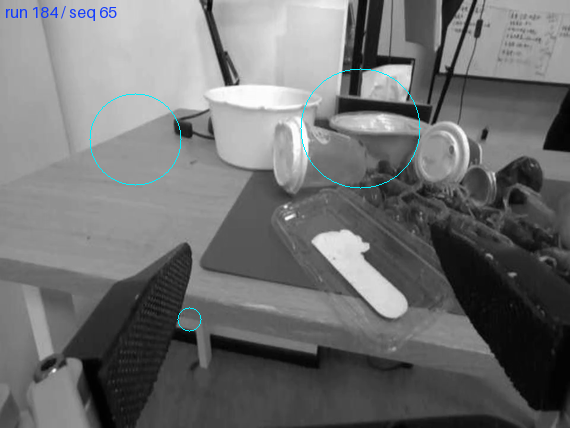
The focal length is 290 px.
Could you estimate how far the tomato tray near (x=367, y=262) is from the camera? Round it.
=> approx. 0.31 m
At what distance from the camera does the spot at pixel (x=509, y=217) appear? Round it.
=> approx. 0.36 m
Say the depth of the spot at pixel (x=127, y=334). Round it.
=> approx. 0.08 m
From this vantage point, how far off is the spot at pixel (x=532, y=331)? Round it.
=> approx. 0.07 m
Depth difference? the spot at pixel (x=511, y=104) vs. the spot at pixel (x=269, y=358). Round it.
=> approx. 1.44 m
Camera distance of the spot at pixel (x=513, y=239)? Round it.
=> approx. 0.34 m
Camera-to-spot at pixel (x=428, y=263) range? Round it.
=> approx. 0.29 m
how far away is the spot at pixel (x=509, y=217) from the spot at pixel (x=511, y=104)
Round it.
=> approx. 2.93 m
